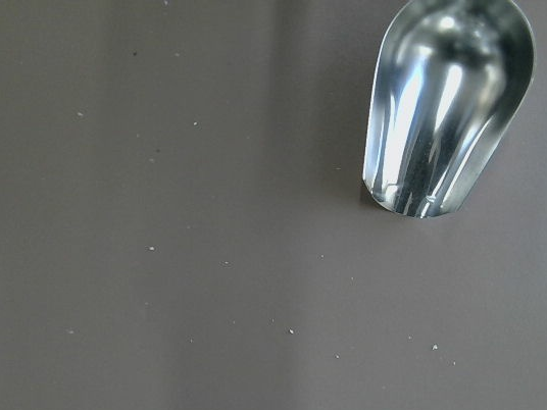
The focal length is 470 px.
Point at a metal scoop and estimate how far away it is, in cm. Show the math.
Position in the image: (454, 73)
Opposite edges: (373, 97), (513, 115)
Apparent size = √((513 − 373)² + (115 − 97)²) = 141 px
Physical size ≈ 9.1 cm
Depth = focal length × physical size / apparent size = 470 × 9.1 / 141 = 30.3 cm
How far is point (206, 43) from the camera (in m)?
0.34
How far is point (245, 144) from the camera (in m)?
0.34
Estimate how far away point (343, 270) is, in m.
0.34
